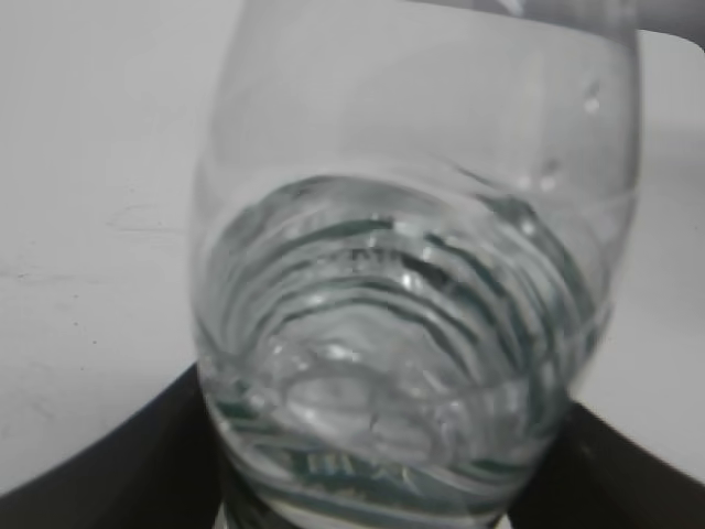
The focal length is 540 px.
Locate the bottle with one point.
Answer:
(413, 287)

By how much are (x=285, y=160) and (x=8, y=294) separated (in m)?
0.15

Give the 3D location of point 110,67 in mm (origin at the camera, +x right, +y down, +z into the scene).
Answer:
(-165, -122, 372)

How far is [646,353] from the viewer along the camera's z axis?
0.685 ft

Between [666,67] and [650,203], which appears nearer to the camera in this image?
[650,203]

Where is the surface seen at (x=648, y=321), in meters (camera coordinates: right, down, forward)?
(0.120, 0.030, 0.221)

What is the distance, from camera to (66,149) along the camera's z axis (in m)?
0.29

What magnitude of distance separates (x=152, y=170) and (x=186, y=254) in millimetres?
71

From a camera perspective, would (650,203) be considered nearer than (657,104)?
Yes

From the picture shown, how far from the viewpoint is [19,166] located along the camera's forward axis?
10.94 inches

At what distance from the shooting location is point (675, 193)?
0.960 feet

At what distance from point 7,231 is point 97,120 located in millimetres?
103

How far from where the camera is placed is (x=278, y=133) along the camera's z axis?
32.4 cm

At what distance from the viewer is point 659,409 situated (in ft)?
0.62

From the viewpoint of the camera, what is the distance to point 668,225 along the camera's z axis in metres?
0.27

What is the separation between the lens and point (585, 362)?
0.668ft

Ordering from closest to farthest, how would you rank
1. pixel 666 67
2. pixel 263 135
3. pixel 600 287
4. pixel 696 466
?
pixel 696 466, pixel 600 287, pixel 263 135, pixel 666 67

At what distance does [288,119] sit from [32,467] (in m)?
0.23
